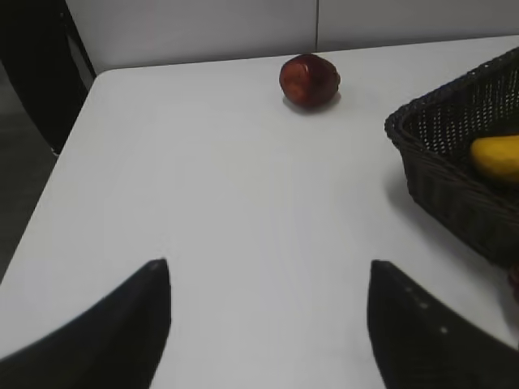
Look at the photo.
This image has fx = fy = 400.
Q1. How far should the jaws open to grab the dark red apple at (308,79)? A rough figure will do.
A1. Around 8 centimetres

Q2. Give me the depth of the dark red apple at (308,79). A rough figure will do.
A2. Around 54 centimetres

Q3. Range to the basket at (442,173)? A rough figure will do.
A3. Around 36 centimetres

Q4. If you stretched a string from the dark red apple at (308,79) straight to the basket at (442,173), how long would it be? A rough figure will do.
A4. Around 25 centimetres

